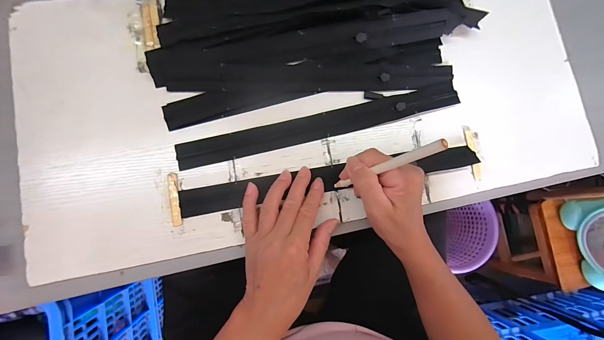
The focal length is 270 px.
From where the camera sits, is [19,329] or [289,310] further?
[19,329]

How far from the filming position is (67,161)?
0.990 ft

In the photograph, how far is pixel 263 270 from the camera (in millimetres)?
274

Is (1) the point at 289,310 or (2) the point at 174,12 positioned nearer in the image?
(1) the point at 289,310

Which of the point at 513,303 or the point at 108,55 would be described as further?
the point at 513,303

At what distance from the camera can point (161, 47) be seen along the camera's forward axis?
1.035ft

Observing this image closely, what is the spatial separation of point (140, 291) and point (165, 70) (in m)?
0.596

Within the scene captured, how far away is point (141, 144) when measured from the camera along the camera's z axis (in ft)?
1.017

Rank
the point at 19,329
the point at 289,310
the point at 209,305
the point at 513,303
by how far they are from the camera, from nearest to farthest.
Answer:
the point at 289,310 → the point at 209,305 → the point at 19,329 → the point at 513,303

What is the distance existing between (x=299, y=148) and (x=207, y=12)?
194 millimetres

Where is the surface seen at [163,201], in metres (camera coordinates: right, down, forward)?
(-0.154, 0.035, 0.304)

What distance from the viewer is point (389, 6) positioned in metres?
0.323

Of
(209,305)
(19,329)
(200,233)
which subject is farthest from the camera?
(19,329)

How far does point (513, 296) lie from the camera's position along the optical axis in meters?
0.841

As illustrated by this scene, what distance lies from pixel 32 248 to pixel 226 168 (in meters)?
0.214

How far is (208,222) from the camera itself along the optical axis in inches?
12.11

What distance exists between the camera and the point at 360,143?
0.337 meters

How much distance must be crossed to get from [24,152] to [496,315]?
3.433 feet

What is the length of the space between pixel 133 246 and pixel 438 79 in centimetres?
41.6

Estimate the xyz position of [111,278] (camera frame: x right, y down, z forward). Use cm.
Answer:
(-20.5, 11.7, 29.7)

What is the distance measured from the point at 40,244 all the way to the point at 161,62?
232 millimetres

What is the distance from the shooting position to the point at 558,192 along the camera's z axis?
2.241ft

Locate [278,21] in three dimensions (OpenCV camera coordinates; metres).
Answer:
(-0.027, -0.173, 0.318)
